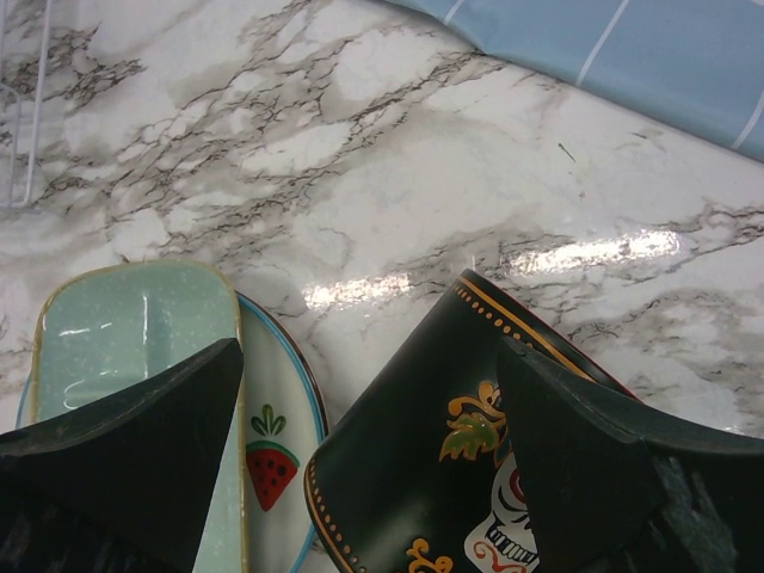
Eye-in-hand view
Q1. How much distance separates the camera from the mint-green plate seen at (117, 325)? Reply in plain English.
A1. The z-distance from the camera to the mint-green plate is 27.2 centimeters.

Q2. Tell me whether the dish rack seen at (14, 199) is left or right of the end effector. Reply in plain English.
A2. With the gripper as reference, the dish rack sits to the left.

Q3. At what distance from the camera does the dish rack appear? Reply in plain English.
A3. The dish rack appears at a camera distance of 34.4 centimeters.

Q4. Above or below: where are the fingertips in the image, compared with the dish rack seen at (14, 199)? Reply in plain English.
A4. In the image, the fingertips are below the dish rack seen at (14, 199).

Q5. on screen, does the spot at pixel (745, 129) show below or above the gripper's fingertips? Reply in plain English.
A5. In the image, the spot at pixel (745, 129) is above the gripper's fingertips.

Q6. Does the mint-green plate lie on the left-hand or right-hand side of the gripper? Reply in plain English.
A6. To center on the mint-green plate, the arm must translate left.

